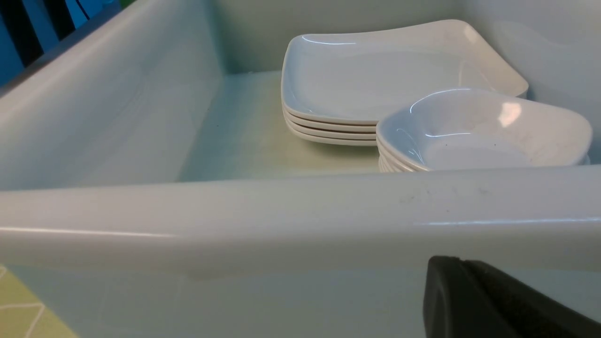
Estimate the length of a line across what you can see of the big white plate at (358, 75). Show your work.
Real size ≈ 23.6 cm
Edges: (282, 85), (505, 62)
Size in the image = √((505 - 282)² + (85 - 62)²) = 224 px
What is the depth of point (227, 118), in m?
0.504
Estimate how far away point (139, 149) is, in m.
0.344
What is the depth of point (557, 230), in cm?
12.0
